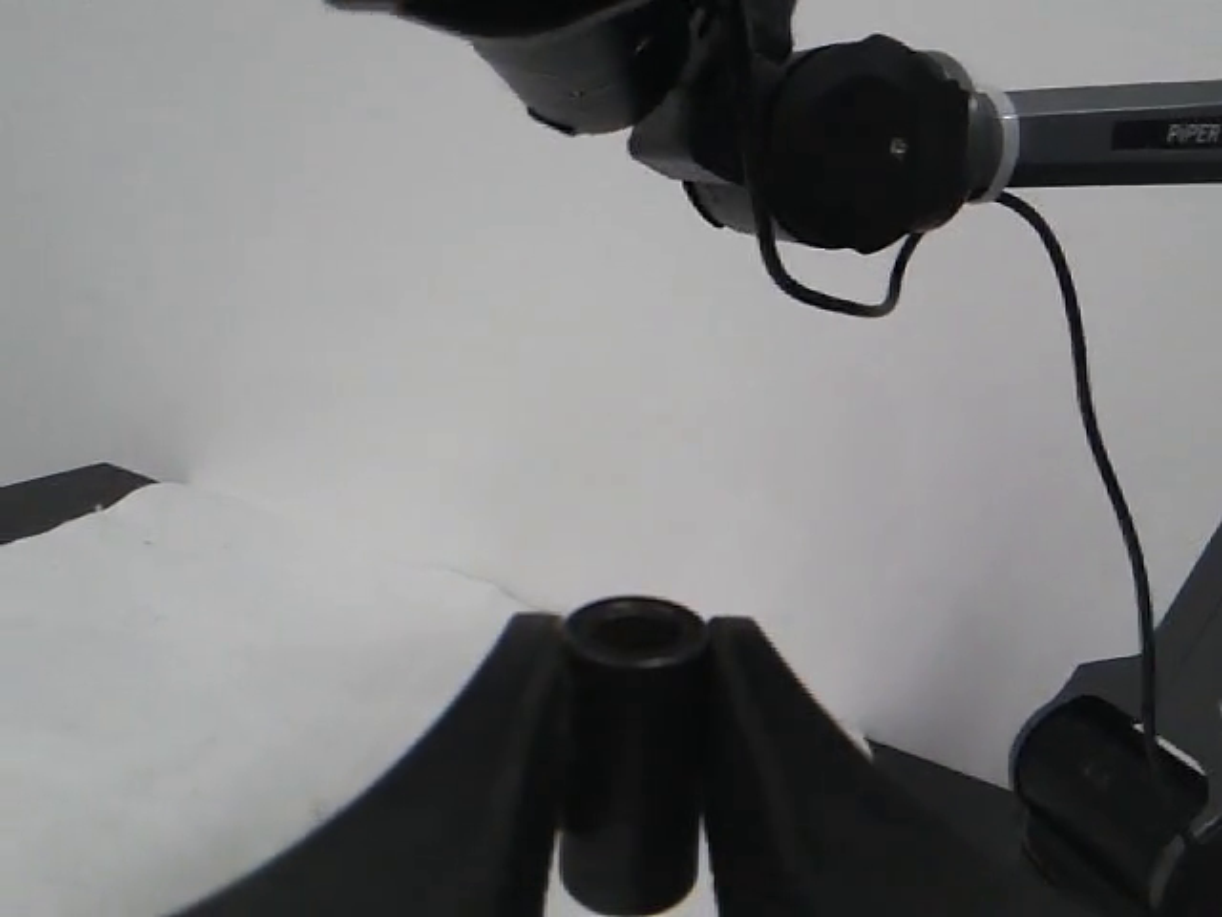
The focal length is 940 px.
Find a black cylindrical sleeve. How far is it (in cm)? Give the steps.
Location: (631, 784)
Edges: (565, 755), (701, 757)
Span in pixels = √((701 - 565)² + (757 - 755)²) = 136 px
True span ≈ 1.5 cm
Depth = focal length · true span / span in pixels = 940 · 1.5 / 136 = 10.4 cm
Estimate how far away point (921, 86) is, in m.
0.283
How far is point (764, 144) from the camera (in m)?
0.280
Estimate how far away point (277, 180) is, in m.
0.718
